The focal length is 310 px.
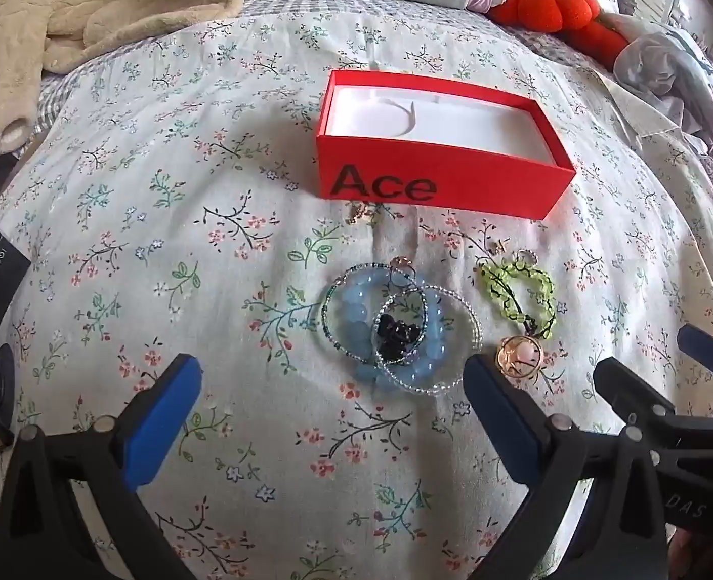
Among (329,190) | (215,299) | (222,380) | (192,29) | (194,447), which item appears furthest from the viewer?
(192,29)

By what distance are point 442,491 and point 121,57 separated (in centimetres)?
68.0

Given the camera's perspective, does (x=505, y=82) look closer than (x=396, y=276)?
No

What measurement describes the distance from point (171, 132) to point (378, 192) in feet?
0.709

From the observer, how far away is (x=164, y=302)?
169mm

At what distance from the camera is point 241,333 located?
0.169 m

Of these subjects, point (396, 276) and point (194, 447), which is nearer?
point (194, 447)

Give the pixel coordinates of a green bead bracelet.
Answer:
[519, 295]

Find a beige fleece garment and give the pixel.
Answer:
[89,5]

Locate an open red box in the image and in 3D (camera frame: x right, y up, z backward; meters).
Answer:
(444, 173), at (0.057, 0.073, -0.184)

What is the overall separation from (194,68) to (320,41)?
0.612 ft

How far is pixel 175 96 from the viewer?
0.931 ft

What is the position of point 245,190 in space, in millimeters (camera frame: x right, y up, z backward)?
(-80, 71, -206)

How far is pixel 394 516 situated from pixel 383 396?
0.220ft

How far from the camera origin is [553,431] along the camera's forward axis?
0.062m

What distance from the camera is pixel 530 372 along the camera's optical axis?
0.528 feet

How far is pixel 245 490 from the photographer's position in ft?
0.411

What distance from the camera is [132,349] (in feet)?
0.499

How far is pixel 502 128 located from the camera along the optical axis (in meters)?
0.204

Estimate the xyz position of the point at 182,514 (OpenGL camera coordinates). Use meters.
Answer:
(-0.086, -0.121, -0.112)

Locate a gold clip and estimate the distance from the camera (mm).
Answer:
(519, 352), 166 mm
